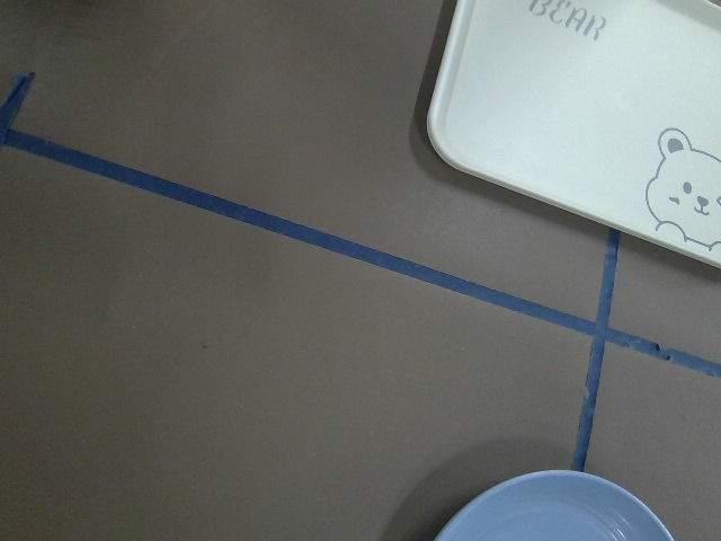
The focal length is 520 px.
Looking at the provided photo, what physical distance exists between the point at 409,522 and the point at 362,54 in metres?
0.30

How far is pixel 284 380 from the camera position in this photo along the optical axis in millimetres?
310

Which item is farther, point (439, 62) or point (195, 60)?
point (439, 62)

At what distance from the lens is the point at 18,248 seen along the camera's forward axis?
287mm

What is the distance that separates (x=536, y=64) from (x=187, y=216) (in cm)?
27.3

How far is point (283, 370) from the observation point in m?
0.31

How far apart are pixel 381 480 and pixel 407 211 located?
0.17 metres

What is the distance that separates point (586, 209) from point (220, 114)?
255 millimetres

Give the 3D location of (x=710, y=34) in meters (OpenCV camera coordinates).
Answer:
(0.291, -0.200, 0.434)

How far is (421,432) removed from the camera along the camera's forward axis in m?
0.33

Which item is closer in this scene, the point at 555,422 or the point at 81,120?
the point at 81,120

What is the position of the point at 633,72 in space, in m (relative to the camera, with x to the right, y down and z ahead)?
(0.213, -0.157, 0.408)

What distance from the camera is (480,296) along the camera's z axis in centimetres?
34.8

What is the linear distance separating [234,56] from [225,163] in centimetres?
7.2

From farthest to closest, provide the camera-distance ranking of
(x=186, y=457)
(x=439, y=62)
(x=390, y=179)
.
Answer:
(x=439, y=62)
(x=390, y=179)
(x=186, y=457)

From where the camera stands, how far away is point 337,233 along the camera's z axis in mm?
332

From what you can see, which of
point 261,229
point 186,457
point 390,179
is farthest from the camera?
point 390,179

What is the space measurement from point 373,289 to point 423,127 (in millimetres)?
118

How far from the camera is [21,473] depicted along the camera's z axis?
0.27 meters

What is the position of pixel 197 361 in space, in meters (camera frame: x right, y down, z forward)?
(-0.093, 0.050, 0.300)

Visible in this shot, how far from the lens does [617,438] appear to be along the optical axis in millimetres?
357

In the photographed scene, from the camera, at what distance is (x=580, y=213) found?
1.215 ft
